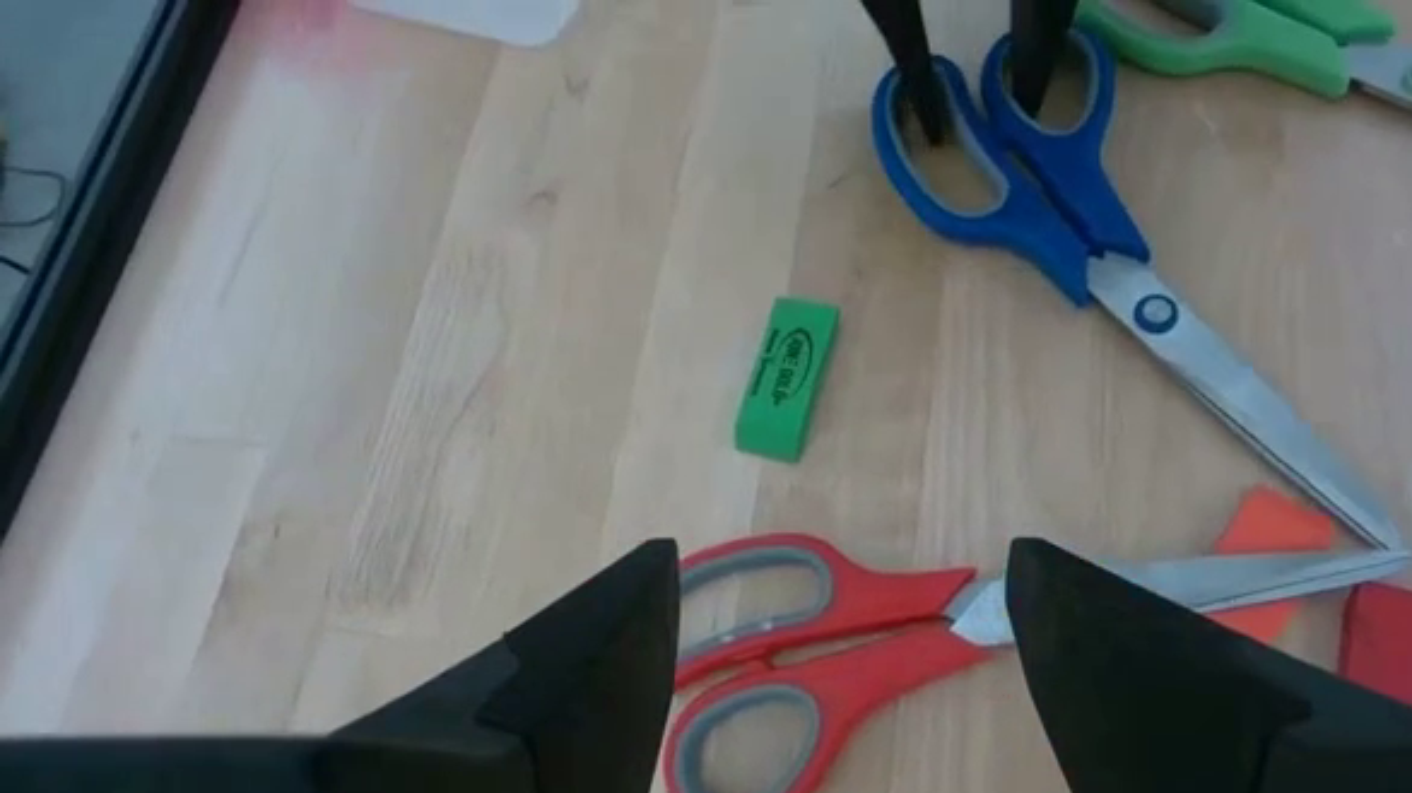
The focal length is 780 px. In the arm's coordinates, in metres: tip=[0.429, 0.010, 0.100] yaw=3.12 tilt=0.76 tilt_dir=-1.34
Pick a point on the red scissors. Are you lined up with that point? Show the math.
Red scissors: at (945, 606)
Going straight down, the gripper lands at: (905, 652)
Offset right in the picture ≈ 0.011 m
Offset up in the picture ≈ 0.011 m
Picture right, in the arm's axes = (cos(yaw), sin(yaw)) = (cos(3.12), sin(3.12)) = (-1.000, 0.022)
Picture up, in the arm's axes = (-sin(yaw), cos(yaw)) = (-0.022, -1.000)
Move = offset right * picture right + offset up * picture up = 0.011 * (-1.000, 0.022) + 0.011 * (-0.022, -1.000) = (-0.011, -0.011) m
Target = tip + move = (0.429, 0.010) + (-0.011, -0.011) = (0.418, -0.001) m
Length of the move = sqrt((-0.011)^2 + (-0.011)^2) = 0.016 m
Lined up (within 0.02 m)? 0.016 < 0.02, so yes
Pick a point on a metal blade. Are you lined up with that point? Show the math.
Metal blade: at (1218, 377)
Going straight down, the gripper lands at: (905, 652)
Offset right in the picture ≈ 0.085 m
Offset up in the picture ≈ 0.067 m
Picture right, in the arm's axes = (cos(yaw), sin(yaw)) = (cos(3.12), sin(3.12)) = (-1.000, 0.022)
Picture up, in the arm's axes = (-sin(yaw), cos(yaw)) = (-0.022, -1.000)
Move = offset right * picture right + offset up * picture up = 0.085 * (-1.000, 0.022) + 0.067 * (-0.022, -1.000) = (-0.086, -0.065) m
Target = tip + move = (0.429, 0.010) + (-0.086, -0.065) = (0.343, -0.055) m
Length of the move = sqrt((-0.086)^2 + (-0.065)^2) = 0.108 m
Lined up (within 0.02 m)? 0.108 >= 0.02, so no
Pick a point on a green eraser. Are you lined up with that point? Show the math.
Green eraser: at (801, 329)
Going straight down, the gripper lands at: (905, 652)
Offset right in the picture ≈ -0.025 m
Offset up in the picture ≈ 0.094 m
Picture right, in the arm's axes = (cos(yaw), sin(yaw)) = (cos(3.12), sin(3.12)) = (-1.000, 0.022)
Picture up, in the arm's axes = (-sin(yaw), cos(yaw)) = (-0.022, -1.000)
Move = offset right * picture right + offset up * picture up = -0.025 * (-1.000, 0.022) + 0.094 * (-0.022, -1.000) = (0.023, -0.095) m
Target = tip + move = (0.429, 0.010) + (0.023, -0.095) = (0.452, -0.085) m
Length of the move = sqrt(0.023^2 + (-0.095)^2) = 0.098 m
Lined up (within 0.02 m)? 0.098 >= 0.02, so no
